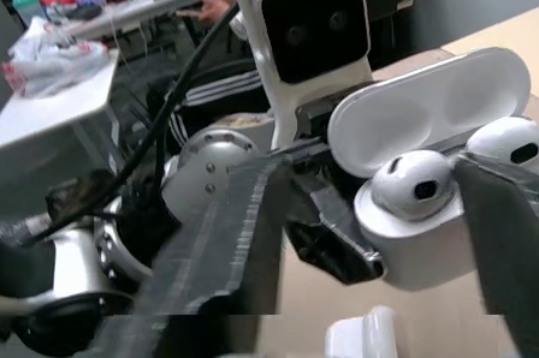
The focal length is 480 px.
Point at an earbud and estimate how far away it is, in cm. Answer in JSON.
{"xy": [412, 188], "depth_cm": 11.9}
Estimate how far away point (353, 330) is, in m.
0.311
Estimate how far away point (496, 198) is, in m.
0.082
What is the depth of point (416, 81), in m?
0.143
